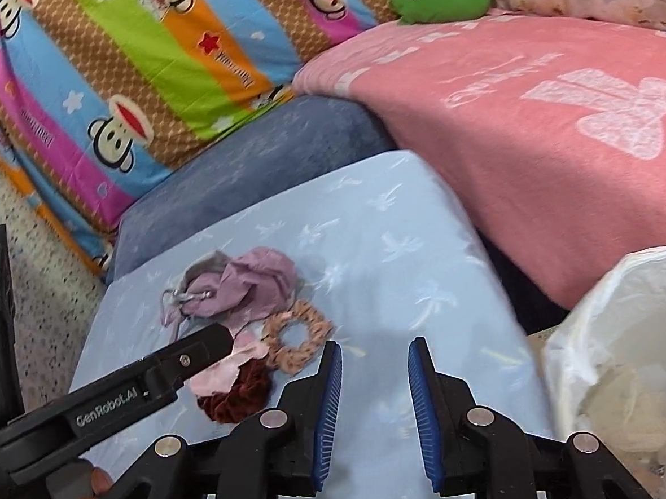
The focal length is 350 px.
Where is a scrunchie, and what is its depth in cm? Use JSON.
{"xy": [288, 358], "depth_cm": 29.3}
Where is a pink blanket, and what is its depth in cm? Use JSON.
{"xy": [583, 142], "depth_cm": 30.9}
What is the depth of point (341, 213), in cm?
43.5
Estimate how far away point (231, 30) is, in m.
0.75
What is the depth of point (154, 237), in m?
0.65
